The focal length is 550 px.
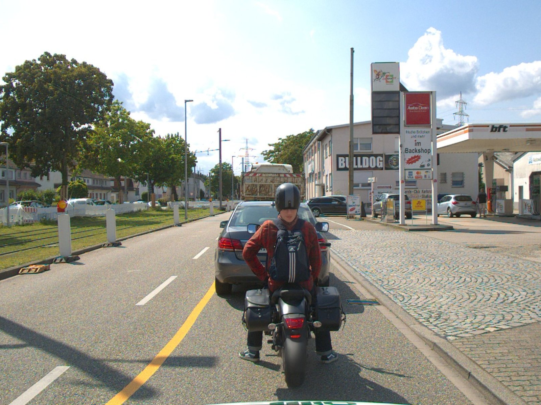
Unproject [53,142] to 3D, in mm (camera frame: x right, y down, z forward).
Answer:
(-15495, -4101, 39366)

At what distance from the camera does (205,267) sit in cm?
1215

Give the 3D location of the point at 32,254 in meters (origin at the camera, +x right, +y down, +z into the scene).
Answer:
(-6.70, 1.41, 15.61)

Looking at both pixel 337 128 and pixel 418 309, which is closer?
pixel 418 309

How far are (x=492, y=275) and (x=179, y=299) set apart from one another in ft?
18.4

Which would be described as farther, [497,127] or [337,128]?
[337,128]

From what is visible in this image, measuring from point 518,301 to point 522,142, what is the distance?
26824 mm

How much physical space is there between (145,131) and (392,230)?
41.4 meters

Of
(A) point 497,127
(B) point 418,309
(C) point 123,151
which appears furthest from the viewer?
(C) point 123,151

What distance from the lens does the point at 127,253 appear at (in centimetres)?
1584

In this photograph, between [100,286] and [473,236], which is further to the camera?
[473,236]

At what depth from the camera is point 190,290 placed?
30.2 feet

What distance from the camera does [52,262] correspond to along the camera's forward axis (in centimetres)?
1401

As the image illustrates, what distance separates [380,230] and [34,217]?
75.0 ft

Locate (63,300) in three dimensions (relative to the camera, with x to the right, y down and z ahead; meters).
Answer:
(-3.20, 1.45, 8.54)

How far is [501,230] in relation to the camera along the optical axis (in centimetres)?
2266

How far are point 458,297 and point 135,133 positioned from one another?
53563mm

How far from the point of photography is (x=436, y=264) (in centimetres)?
1175

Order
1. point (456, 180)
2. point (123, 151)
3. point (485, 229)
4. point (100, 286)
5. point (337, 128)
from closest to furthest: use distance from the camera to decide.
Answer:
point (100, 286) < point (485, 229) < point (337, 128) < point (123, 151) < point (456, 180)

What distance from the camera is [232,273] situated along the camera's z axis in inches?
309

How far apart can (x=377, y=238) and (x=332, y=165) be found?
30548 millimetres

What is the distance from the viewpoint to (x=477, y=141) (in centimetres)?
3030

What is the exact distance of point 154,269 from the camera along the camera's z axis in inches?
475
